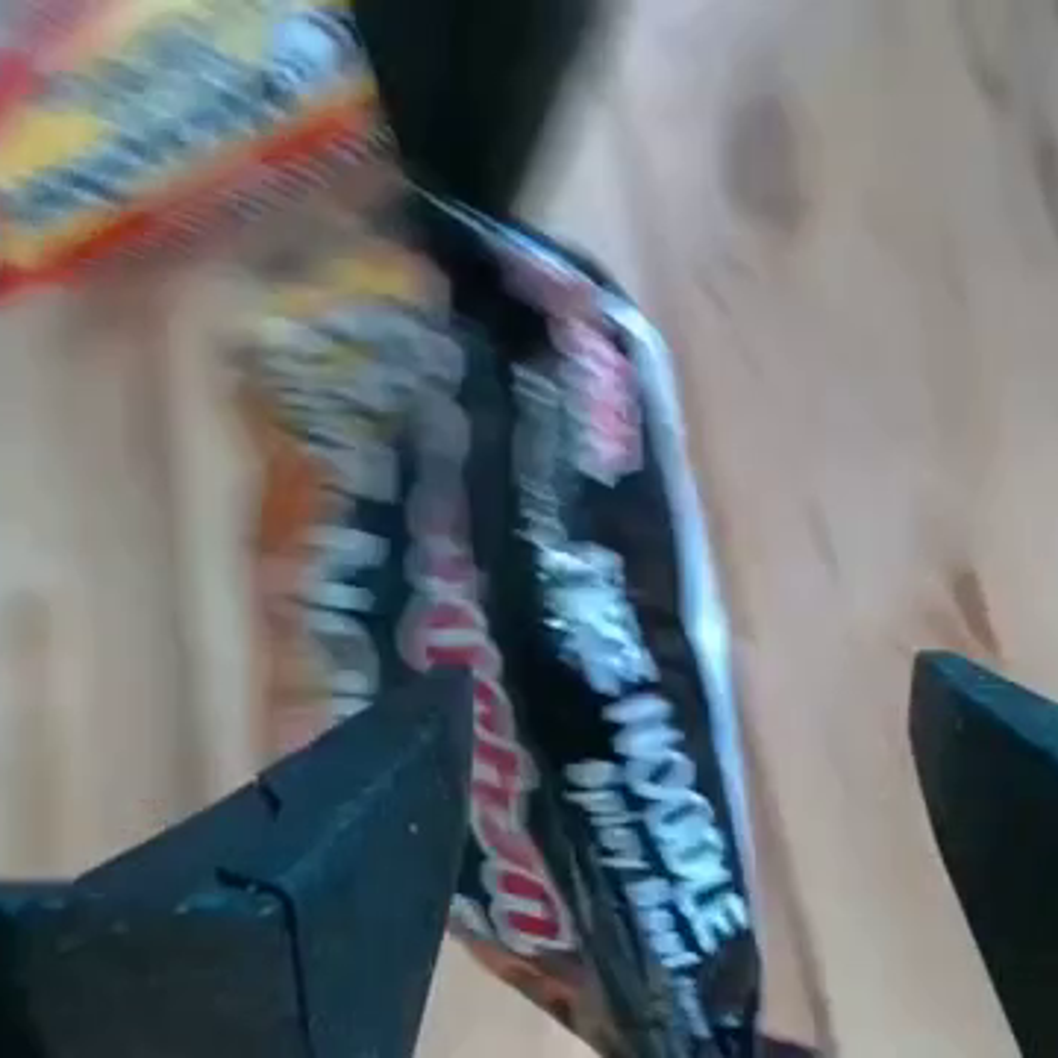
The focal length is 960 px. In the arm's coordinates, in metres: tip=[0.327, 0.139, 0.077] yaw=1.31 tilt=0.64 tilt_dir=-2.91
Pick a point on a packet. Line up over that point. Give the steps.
Packet: at (592, 739)
Going straight down, the gripper lands at: (723, 693)
Gap right in the picture ~ -0.014 m
Gap up in the picture ~ -0.006 m
Picture right, in the arm's axes = (cos(yaw), sin(yaw)) = (cos(1.31), sin(1.31)) = (0.258, 0.966)
Picture up, in the arm's axes = (-sin(yaw), cos(yaw)) = (-0.966, 0.258)
Move = gap right * picture right + gap up * picture up = -0.014 * (0.258, 0.966) + (-0.006) * (-0.966, 0.258) = (0.002, -0.015) m
Goal = tip + move = (0.327, 0.139) + (0.002, -0.015) = (0.329, 0.124) m
Distance to move = sqrt(0.002**2 + (-0.015)**2) = 0.015 m
Lined up to begin with (within 0.02 m)? 0.015 < 0.02, so yes
